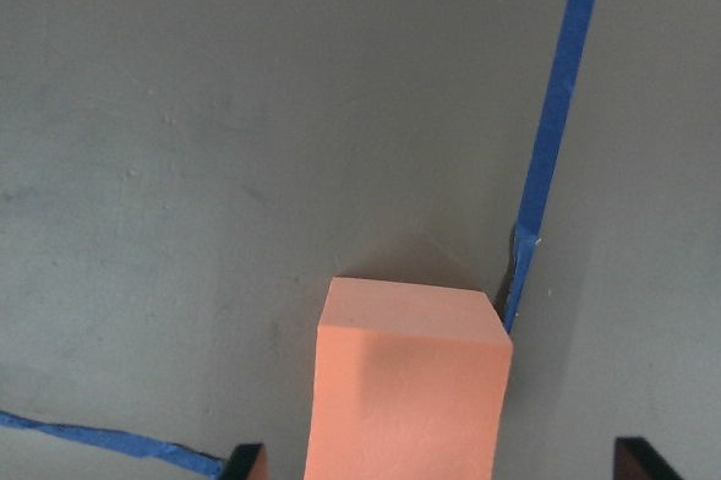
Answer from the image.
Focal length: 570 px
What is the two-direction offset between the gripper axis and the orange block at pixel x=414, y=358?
The gripper should go 0.6 cm left and 2.3 cm up.
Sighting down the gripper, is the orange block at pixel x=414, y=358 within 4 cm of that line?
yes
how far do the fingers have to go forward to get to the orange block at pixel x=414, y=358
Close to 1.6 cm.
